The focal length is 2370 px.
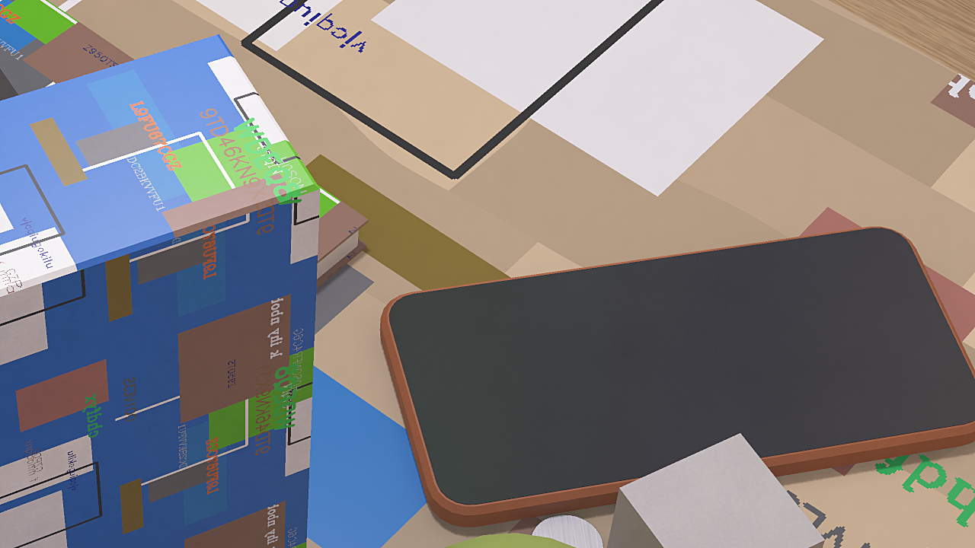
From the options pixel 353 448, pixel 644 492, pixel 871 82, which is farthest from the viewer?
pixel 871 82

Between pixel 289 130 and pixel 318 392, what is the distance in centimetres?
9.2

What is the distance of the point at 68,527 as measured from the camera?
424 mm

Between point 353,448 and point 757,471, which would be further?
point 353,448

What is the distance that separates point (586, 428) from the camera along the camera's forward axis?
23.12 inches

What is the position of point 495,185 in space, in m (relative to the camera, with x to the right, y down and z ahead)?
(0.002, -0.024, 0.650)

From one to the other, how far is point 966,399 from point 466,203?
14.3cm

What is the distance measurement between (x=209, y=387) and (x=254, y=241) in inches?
1.40

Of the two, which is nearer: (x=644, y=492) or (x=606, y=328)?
(x=644, y=492)

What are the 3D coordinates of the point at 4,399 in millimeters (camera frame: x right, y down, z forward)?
(-79, 21, 389)

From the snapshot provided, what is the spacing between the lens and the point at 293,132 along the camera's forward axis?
65.6cm

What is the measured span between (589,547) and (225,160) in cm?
21.0

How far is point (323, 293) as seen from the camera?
2.033 feet

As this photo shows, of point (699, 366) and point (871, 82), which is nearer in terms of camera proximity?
point (699, 366)

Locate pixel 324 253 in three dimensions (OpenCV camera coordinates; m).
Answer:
(-0.042, -0.005, 0.614)

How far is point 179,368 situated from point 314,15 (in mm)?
296

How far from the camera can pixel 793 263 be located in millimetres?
628

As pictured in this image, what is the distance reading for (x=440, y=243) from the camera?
634 millimetres

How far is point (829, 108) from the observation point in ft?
2.23

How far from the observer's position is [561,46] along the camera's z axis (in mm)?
687

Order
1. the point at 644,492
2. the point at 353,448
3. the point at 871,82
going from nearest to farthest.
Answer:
the point at 644,492
the point at 353,448
the point at 871,82

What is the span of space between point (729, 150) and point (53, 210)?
1.038ft

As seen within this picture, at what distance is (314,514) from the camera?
0.57 meters
